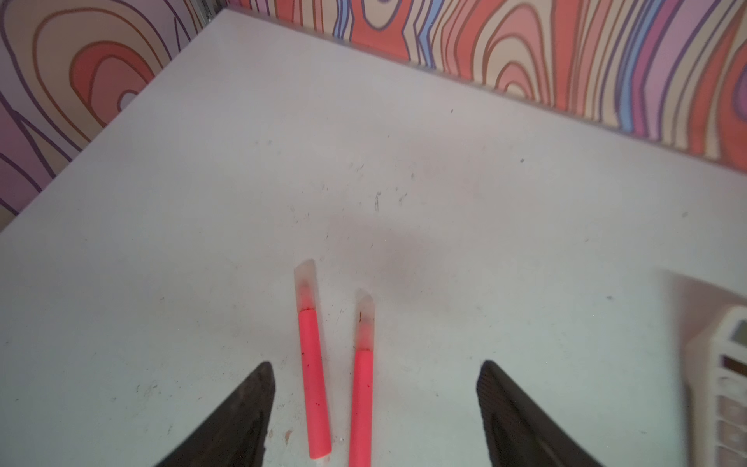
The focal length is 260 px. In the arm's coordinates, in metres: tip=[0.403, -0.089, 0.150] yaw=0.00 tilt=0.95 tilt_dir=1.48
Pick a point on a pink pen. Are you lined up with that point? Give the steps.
Pink pen: pixel (362, 417)
Where the gripper would land, going straight down: (354, 377)
Gap right in the image ≈ 0.007 m
Gap up in the image ≈ -0.023 m
Image right, in the arm's axes = (cos(yaw), sin(yaw)) = (cos(0.00), sin(0.00)) = (1.000, 0.000)
Image up, in the arm's axes = (-sin(yaw), cos(yaw)) = (0.000, 1.000)
Move = gap right × image right + gap up × image up = 0.007 × (1.000, 0.000) + (-0.023) × (0.000, 1.000) = (0.007, -0.023) m
New position = tip + move = (0.403, -0.089) + (0.007, -0.023) = (0.410, -0.112) m
Length of the move = √(0.007² + (-0.023)²) = 0.024 m
Lined up (within 0.02 m)? 0.024 ≥ 0.02, so no
